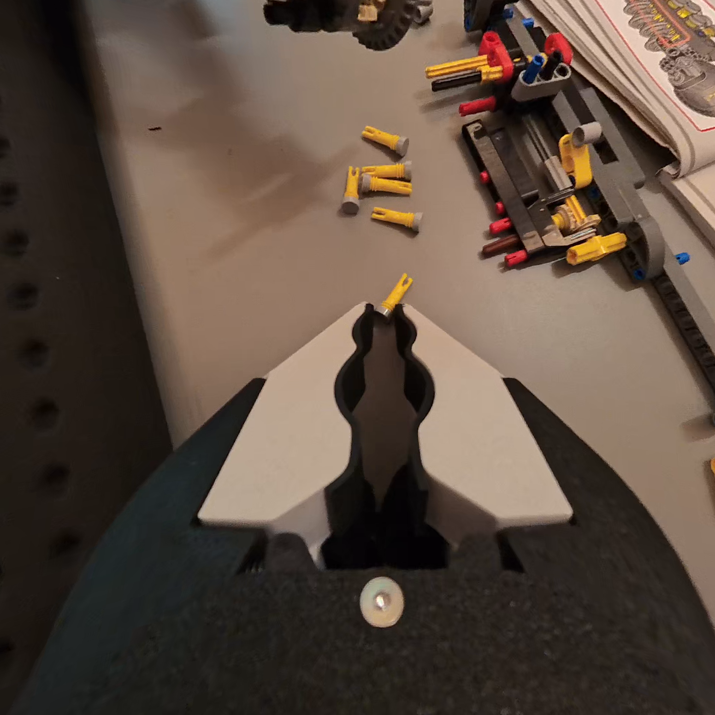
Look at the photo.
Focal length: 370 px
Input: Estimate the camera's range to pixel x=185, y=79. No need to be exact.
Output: 7in
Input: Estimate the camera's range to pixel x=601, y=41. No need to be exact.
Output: 6in
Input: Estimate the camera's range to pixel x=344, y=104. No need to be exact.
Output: 7in
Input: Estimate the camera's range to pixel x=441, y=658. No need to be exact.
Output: 2in
